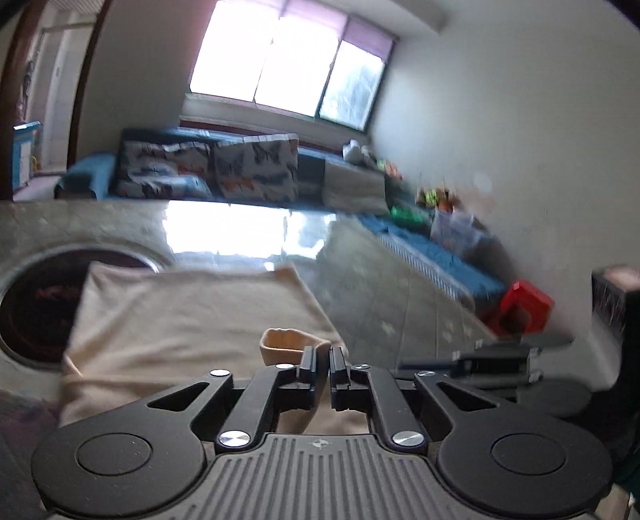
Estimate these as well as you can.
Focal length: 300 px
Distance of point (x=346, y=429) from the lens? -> 22.2 centimetres.
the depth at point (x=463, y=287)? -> 149.8 centimetres.
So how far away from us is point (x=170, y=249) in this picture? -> 40.7 centimetres.
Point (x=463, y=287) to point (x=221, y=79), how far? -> 270.2 centimetres.
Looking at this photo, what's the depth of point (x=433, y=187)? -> 244.2 centimetres.
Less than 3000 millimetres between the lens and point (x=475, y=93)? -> Yes.
